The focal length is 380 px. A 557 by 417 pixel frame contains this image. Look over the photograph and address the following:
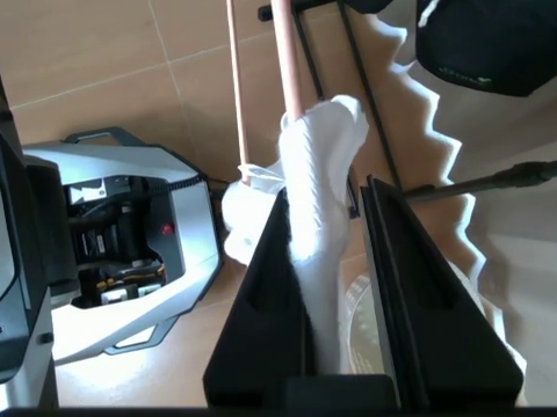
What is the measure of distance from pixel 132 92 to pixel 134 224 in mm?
473

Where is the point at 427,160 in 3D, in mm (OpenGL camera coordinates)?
(503, 161, -1204)

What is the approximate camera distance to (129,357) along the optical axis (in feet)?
3.983

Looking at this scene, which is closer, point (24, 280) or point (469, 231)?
point (24, 280)

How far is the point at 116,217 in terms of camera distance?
100.5 cm

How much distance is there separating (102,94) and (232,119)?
0.416 meters

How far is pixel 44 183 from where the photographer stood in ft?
1.488

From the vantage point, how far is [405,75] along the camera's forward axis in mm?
1211

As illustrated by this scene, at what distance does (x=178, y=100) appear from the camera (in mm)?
1221

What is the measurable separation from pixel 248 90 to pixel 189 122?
0.710 ft

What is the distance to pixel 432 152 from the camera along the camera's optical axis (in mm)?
1204

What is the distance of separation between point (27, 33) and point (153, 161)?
687 millimetres

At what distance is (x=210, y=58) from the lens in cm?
122.3

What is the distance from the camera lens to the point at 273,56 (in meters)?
1.226

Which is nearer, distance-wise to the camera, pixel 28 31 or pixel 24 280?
pixel 24 280

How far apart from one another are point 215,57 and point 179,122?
0.793 ft

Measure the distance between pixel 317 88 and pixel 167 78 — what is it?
483mm

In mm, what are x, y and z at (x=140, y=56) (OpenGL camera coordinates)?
(-435, 488, -1224)

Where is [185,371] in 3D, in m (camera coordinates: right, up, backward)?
(-0.292, -0.520, -1.204)

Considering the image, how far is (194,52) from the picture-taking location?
1.223 meters

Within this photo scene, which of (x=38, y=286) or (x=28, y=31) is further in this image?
(x=28, y=31)
